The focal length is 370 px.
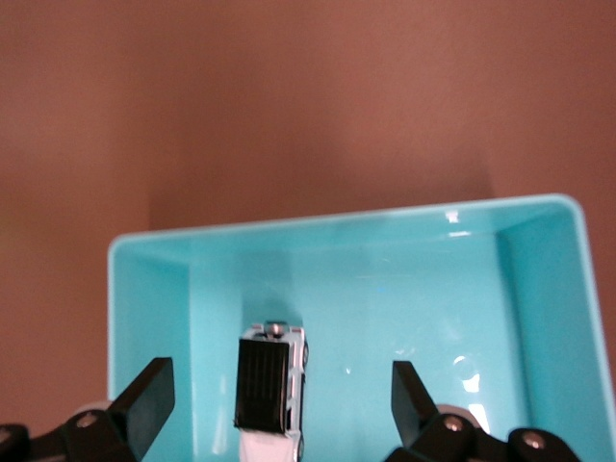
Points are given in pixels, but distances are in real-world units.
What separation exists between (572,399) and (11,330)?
49.3 centimetres

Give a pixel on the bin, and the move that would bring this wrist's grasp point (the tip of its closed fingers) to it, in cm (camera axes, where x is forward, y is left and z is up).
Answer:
(538,289), offset (10.1, -17.4, 1.9)

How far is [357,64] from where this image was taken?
333 mm

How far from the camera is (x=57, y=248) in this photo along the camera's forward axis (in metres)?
0.377

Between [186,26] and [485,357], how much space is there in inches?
16.28

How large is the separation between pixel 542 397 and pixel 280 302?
0.216 metres

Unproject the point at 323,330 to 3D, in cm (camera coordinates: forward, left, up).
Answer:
(32.6, -1.2, -8.6)

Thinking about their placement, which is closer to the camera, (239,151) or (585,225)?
(585,225)

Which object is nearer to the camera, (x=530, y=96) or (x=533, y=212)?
(x=533, y=212)

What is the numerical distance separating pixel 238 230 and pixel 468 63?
0.239m

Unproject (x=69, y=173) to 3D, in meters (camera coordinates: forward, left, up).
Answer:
(0.382, 0.249, 0.061)

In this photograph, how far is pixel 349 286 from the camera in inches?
12.80

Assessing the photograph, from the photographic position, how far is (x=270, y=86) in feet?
1.139

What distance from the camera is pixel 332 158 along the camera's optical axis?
1.083 feet

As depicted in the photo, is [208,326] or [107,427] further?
[208,326]

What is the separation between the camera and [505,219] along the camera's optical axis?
266 mm

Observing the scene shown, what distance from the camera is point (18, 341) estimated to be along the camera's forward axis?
0.375 m

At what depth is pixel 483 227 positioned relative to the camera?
0.288 meters
